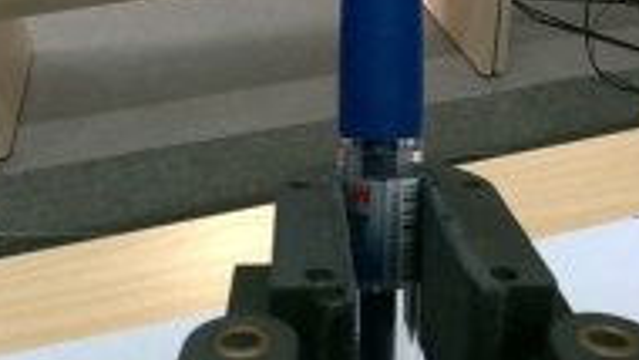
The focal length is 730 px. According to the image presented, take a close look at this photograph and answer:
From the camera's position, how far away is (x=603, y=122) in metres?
1.586

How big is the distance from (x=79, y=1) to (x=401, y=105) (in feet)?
5.059

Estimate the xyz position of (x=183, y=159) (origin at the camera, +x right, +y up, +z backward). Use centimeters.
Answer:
(-30.3, 4.5, -162.9)

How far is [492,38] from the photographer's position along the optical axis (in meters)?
1.724

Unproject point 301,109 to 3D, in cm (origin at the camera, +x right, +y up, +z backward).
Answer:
(-4.4, 17.0, -175.4)

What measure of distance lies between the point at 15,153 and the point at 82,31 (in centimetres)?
61.9

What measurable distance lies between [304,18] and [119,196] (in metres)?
0.882

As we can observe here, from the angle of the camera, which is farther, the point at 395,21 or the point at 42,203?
the point at 42,203

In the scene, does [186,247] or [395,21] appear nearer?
[395,21]

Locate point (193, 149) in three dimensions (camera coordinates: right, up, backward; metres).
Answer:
(-0.286, 0.069, -1.658)

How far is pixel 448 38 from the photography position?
1933 millimetres

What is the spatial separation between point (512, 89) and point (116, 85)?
3.305 ft

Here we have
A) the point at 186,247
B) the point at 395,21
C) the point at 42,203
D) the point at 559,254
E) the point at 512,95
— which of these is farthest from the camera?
the point at 512,95

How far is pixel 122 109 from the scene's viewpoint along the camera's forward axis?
181.8cm

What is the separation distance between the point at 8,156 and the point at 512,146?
113.6 cm

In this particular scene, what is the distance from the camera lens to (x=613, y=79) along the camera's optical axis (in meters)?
1.705

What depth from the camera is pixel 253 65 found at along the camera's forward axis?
6.395 ft

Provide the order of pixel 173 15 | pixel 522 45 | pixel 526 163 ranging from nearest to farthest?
pixel 526 163, pixel 522 45, pixel 173 15

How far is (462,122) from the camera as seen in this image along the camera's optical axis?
1.622 meters

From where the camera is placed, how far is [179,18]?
220.4 cm

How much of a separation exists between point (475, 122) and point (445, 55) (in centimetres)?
31.7

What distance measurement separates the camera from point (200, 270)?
0.410 metres
